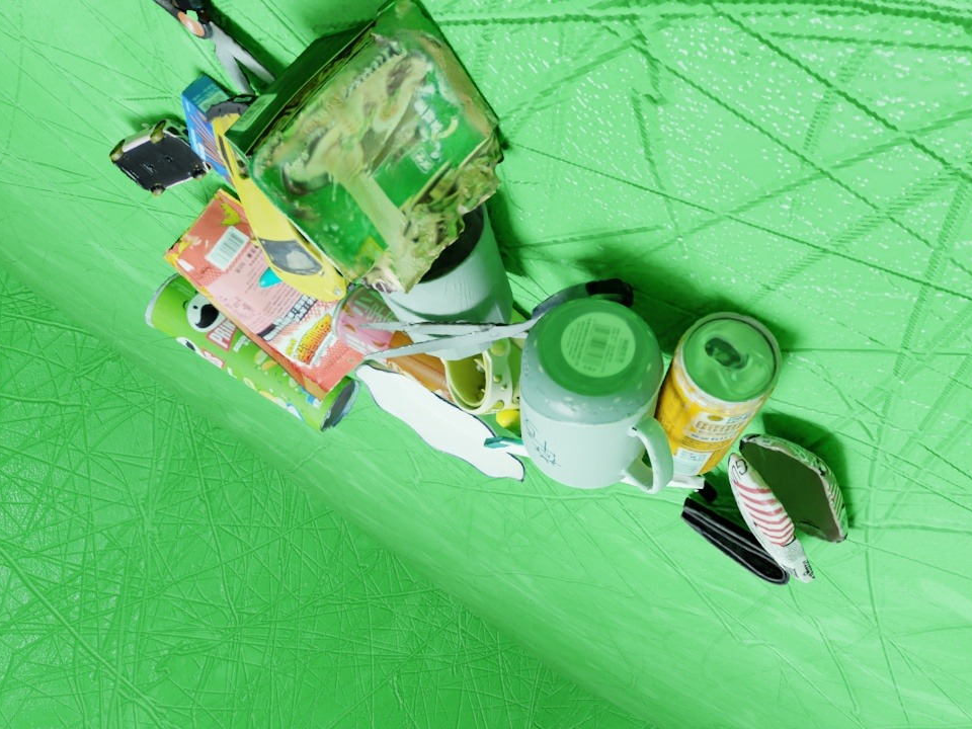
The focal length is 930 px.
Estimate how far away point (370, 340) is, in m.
0.78
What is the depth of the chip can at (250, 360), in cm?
101.5
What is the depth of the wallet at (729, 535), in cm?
76.9
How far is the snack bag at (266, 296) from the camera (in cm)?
88.0
